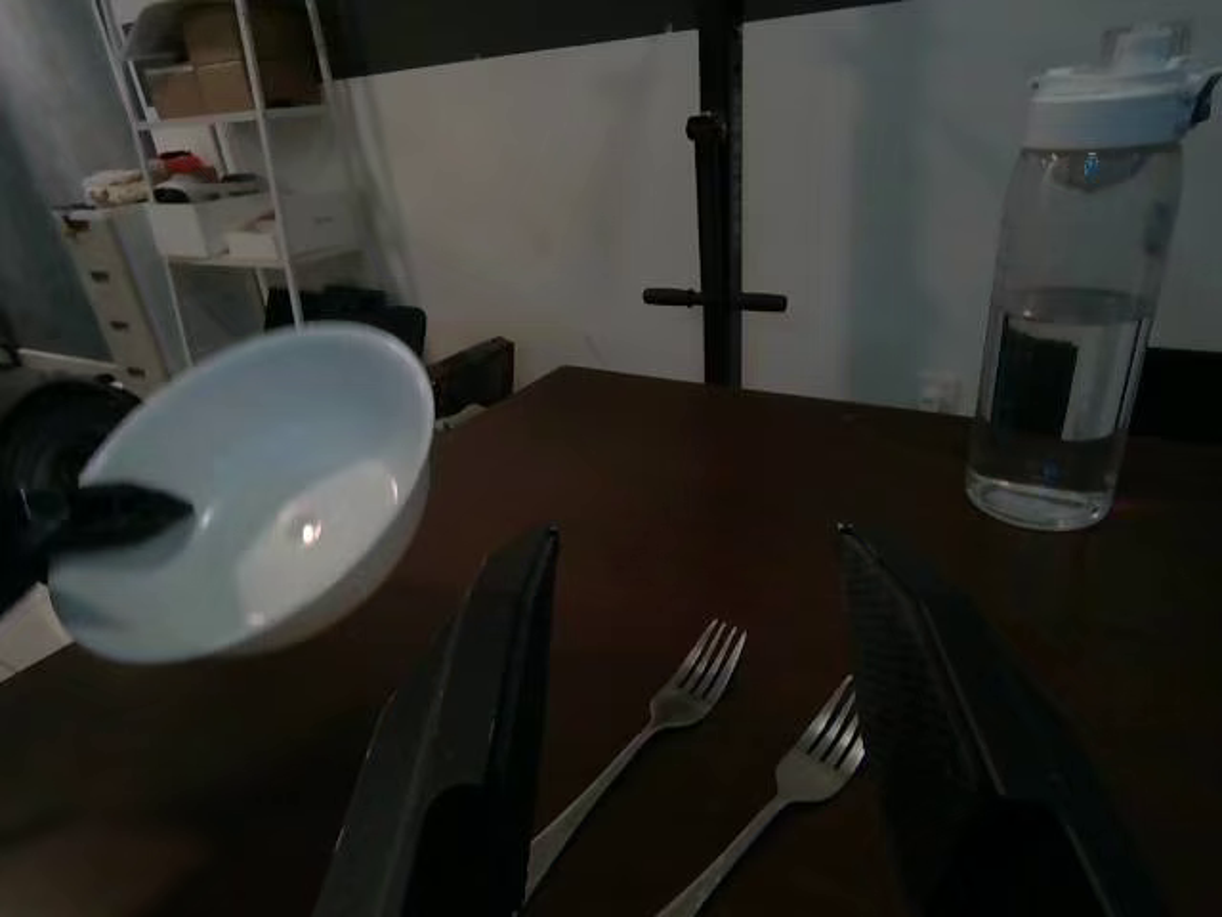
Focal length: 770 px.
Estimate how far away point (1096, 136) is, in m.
0.298
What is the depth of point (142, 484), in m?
0.313
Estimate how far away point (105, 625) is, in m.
0.266
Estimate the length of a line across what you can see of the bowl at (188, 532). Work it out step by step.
Physical span ~ 14.7 cm
Edge pixels: (51, 601), (432, 410)
Apparent span = sqrt((432 - 51)**2 + (601 - 410)**2) = 426 px
